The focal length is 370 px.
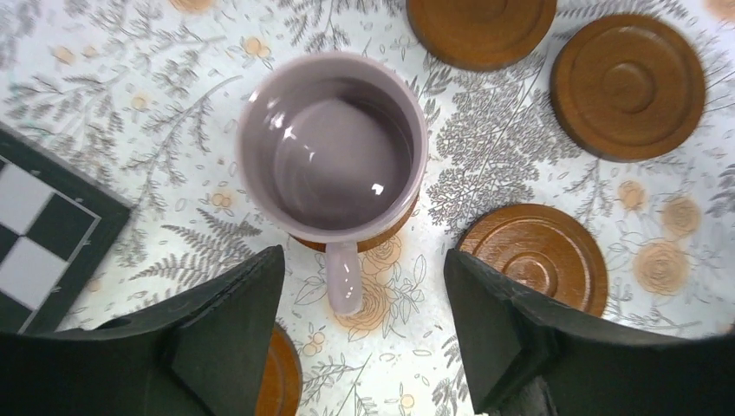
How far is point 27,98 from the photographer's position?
10.72 inches

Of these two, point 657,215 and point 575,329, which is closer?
point 575,329

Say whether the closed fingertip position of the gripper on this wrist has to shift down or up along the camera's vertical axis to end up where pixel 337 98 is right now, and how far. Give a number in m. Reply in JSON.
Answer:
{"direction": "up", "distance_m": 0.079}

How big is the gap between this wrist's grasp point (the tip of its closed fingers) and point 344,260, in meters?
0.04

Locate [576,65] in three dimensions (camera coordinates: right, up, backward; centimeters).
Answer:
(15.1, 10.7, -26.9)

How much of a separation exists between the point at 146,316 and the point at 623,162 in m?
0.31

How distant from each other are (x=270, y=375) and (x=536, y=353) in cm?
22.1

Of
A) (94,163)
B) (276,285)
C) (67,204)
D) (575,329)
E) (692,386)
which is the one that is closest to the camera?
(692,386)

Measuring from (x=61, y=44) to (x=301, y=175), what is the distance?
23.1cm

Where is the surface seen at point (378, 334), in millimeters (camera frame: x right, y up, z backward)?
(6, -86, -263)

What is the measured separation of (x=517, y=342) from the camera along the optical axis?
0.261 feet

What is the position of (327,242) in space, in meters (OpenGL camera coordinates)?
(-0.020, -0.014, -0.173)

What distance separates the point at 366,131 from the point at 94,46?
0.757 ft

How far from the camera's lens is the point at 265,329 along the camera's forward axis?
0.12 meters

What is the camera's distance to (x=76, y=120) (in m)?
0.27

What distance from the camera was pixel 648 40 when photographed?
27.3 centimetres

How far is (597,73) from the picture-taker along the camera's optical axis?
270mm

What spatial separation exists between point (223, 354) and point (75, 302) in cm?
24.5

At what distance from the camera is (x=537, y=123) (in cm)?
27.5

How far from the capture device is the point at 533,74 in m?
0.28

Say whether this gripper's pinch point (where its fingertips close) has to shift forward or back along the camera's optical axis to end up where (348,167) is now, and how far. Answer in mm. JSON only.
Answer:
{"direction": "forward", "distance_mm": 57}

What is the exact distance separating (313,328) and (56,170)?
0.671 ft

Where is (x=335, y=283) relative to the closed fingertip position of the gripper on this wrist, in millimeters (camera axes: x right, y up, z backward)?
(-14, -17, -36)

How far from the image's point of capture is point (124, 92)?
273 mm

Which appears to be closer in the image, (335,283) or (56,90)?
(335,283)

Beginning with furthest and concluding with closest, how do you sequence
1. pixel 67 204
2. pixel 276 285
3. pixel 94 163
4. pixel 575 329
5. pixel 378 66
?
pixel 94 163
pixel 67 204
pixel 378 66
pixel 276 285
pixel 575 329

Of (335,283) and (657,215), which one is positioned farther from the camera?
(657,215)
